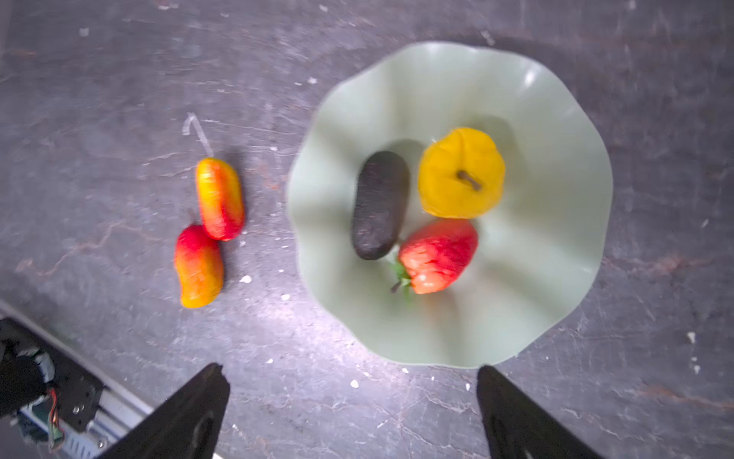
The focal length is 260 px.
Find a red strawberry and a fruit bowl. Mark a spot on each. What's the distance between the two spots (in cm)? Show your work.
Red strawberry: at (437, 252), depth ≈ 20.9 cm
Fruit bowl: at (434, 88), depth ≈ 20.5 cm
Offset in the image plane ≈ 12.3 cm
Depth offset = 20.9 − 20.5 = 0.4 cm
Distance = √(offset in the image plane² + depth offset²) = √(12.3² + 0.4²) = 12.3 cm
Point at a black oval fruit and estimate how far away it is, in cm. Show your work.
Location: (383, 180)
Edges: (355, 202), (405, 209)
Apparent size = √((405 − 355)² + (209 − 202)²) = 50 px
Real size ≈ 4.3 cm
Depth = focal length × real size / apparent size = 260 × 4.3 / 50 = 22.4 cm
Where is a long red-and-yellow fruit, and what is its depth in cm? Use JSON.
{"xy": [218, 182], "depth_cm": 26.1}
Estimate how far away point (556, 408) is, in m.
0.233
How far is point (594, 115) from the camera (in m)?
0.220
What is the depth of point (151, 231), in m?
0.322
